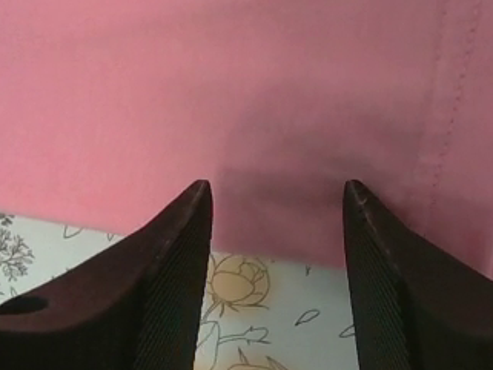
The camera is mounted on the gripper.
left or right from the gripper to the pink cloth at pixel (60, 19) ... left
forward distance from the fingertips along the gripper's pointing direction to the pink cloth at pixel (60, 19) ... 4.8 cm
